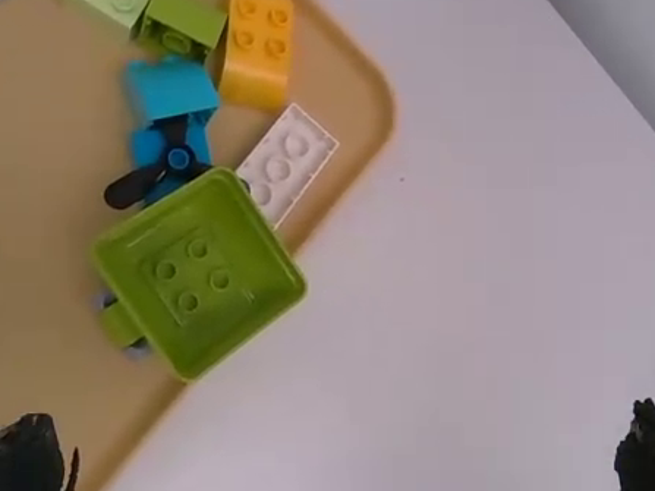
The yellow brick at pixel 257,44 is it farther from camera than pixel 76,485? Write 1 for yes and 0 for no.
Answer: 1
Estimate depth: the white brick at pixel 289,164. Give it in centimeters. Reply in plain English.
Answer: Along the camera's viewing axis, the white brick at pixel 289,164 is 28 centimeters out.
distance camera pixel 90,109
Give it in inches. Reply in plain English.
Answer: The estimated depth of pixel 90,109 from the camera is 10 inches.
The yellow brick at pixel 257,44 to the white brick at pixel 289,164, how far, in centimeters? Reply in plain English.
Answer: The real-world distance between the yellow brick at pixel 257,44 and the white brick at pixel 289,164 is approximately 6 centimeters.
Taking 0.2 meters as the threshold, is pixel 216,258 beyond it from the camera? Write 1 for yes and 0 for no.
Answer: 1
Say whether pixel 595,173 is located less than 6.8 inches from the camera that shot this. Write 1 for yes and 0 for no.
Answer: 0
